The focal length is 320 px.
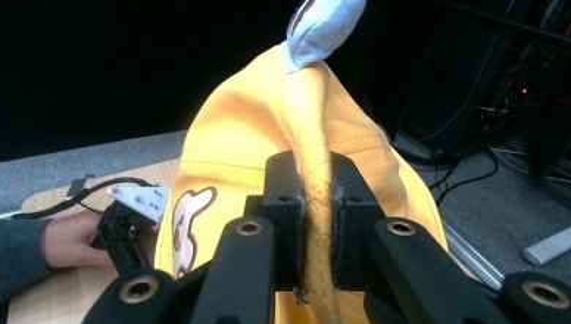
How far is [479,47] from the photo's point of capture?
1216 mm

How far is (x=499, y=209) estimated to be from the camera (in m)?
1.50

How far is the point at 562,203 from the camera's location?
1.56 meters

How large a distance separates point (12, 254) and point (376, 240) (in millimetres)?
457

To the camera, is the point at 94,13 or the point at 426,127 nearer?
the point at 94,13

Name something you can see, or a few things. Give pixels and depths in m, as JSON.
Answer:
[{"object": "yellow hat", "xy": [258, 136], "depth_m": 0.136}]

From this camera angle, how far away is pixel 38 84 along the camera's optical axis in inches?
49.91

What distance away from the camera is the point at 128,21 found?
1.25 meters

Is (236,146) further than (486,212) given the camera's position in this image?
No

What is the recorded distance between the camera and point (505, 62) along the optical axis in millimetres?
1614

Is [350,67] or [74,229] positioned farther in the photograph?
[350,67]

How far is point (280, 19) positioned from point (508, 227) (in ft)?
4.54

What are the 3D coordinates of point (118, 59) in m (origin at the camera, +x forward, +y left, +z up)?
(1.326, 0.706, 0.433)

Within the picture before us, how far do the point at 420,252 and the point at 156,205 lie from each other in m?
0.37

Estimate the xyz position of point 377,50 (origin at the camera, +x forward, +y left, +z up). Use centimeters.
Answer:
(148.2, -42.1, 51.0)

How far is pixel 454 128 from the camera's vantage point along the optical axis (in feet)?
4.87

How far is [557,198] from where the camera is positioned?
1590 mm

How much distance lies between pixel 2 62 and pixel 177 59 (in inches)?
25.42
